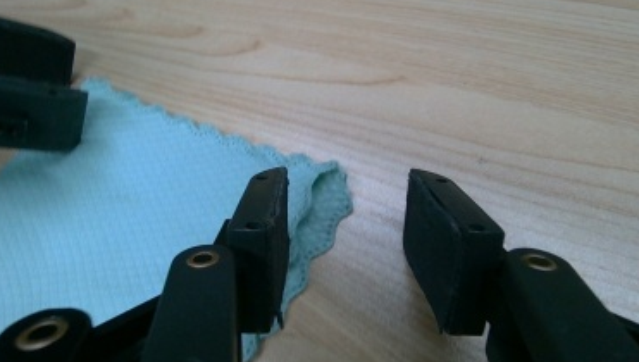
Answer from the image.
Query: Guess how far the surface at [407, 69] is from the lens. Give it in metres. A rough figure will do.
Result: 0.14 metres
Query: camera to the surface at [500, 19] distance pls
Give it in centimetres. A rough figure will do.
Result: 15 centimetres
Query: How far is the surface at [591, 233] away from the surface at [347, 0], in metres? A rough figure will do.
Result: 0.13 metres
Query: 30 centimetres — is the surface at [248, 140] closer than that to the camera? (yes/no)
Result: yes
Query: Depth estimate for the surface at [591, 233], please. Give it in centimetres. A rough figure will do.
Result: 10 centimetres
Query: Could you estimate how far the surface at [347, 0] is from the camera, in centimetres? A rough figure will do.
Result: 17 centimetres
